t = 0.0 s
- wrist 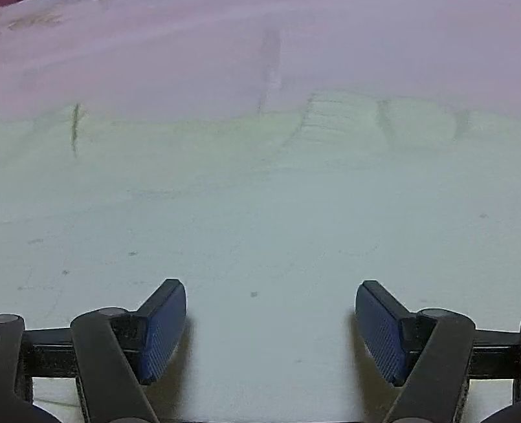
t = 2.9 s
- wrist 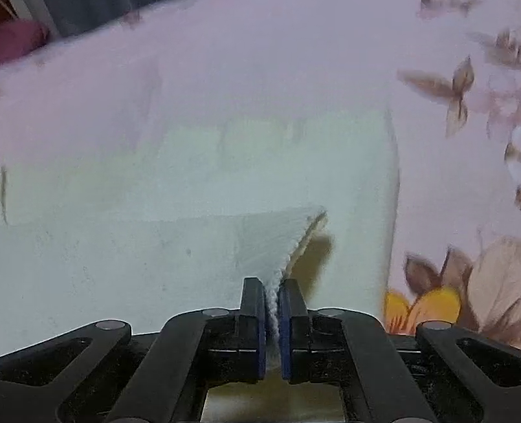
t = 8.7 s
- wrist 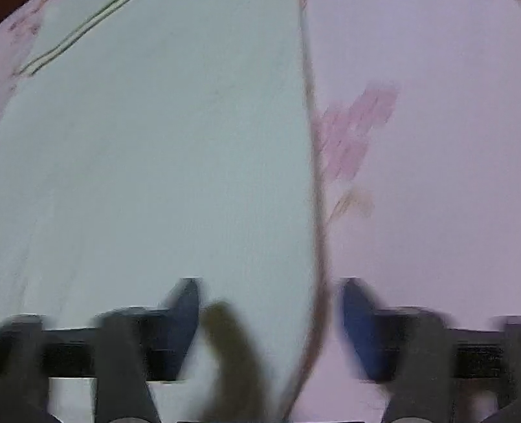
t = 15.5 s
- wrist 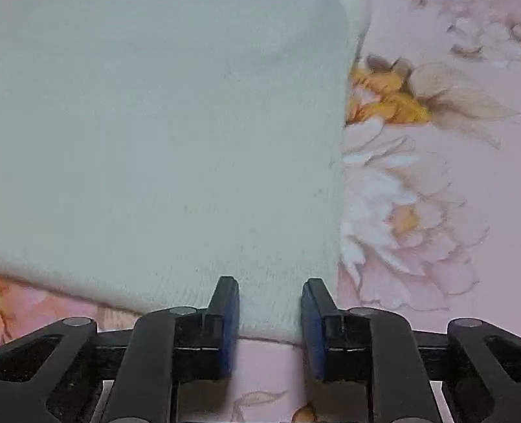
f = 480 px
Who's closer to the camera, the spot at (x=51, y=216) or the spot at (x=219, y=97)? spot at (x=51, y=216)
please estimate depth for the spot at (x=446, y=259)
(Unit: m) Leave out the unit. 0.176
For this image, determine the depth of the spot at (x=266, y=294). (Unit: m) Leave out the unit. 0.146
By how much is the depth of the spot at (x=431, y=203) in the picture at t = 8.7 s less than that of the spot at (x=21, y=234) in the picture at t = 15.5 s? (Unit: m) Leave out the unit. 0.024
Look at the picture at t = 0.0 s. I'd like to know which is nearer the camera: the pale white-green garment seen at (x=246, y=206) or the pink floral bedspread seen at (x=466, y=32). pale white-green garment
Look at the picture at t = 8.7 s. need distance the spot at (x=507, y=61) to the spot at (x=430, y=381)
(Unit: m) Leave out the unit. 0.146
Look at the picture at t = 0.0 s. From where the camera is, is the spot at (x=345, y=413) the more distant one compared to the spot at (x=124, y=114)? No.
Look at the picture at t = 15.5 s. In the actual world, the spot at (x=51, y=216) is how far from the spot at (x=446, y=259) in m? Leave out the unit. 0.162
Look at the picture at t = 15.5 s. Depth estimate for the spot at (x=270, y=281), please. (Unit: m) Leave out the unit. 0.148
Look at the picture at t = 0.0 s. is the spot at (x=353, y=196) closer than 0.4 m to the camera Yes.
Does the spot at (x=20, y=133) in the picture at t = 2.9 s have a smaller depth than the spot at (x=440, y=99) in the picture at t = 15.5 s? No.
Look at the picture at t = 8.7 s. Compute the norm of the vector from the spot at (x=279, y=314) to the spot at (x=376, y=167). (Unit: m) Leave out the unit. 0.069
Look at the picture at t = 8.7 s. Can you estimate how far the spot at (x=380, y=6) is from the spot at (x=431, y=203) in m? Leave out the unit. 0.121
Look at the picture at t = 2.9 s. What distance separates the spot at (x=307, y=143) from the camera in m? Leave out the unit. 0.261
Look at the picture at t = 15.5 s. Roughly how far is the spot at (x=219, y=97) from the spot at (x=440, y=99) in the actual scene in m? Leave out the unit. 0.118
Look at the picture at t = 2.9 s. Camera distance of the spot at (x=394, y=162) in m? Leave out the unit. 0.235
